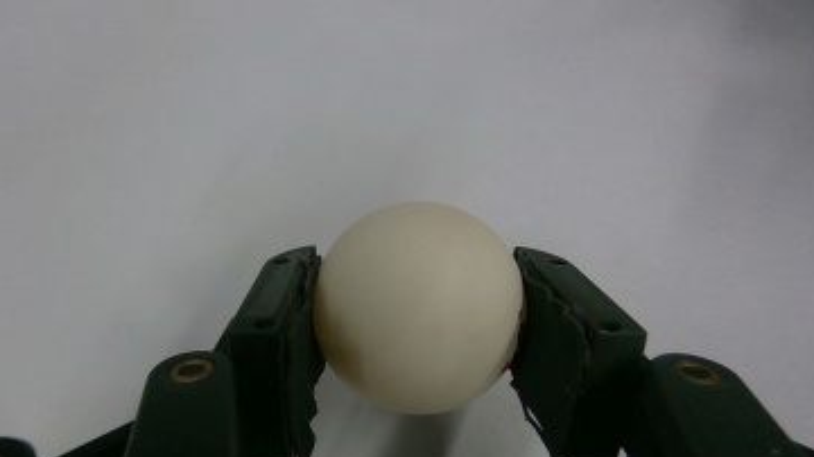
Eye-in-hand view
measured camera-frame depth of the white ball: 3in.
